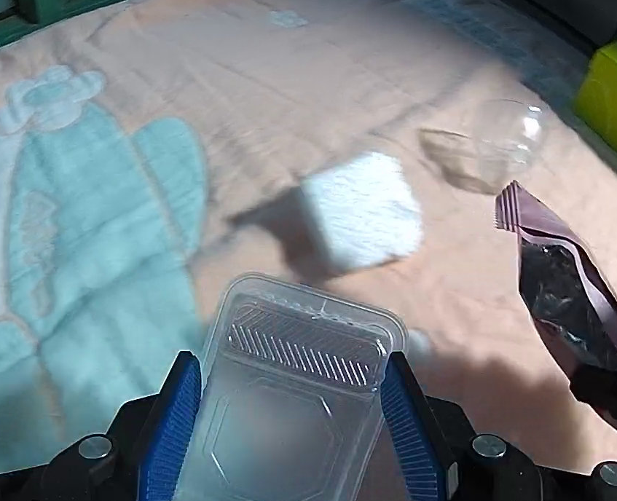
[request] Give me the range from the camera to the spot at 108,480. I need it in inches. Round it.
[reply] 3in
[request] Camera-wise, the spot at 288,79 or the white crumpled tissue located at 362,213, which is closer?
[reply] the white crumpled tissue located at 362,213
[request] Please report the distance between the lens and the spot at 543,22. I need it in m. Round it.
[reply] 0.58m
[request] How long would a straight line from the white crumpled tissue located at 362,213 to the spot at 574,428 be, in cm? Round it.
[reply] 19cm
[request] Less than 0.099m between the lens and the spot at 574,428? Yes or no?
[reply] no
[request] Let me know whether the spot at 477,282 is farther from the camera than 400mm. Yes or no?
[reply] no
